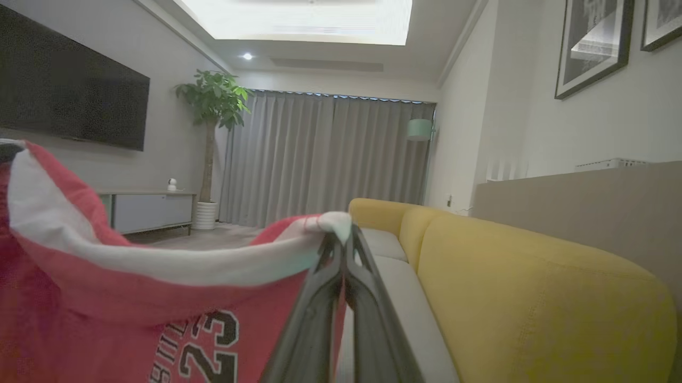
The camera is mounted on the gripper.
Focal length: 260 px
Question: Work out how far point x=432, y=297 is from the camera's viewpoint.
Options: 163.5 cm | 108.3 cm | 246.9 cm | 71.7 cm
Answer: 108.3 cm

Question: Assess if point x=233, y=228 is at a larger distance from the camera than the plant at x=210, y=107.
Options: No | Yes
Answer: Yes

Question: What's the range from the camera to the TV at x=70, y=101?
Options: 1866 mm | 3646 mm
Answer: 1866 mm

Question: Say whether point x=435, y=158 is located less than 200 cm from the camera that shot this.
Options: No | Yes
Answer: No

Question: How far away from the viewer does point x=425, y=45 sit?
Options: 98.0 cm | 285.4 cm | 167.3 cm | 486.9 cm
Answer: 285.4 cm

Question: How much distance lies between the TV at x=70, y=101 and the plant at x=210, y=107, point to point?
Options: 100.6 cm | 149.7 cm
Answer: 149.7 cm

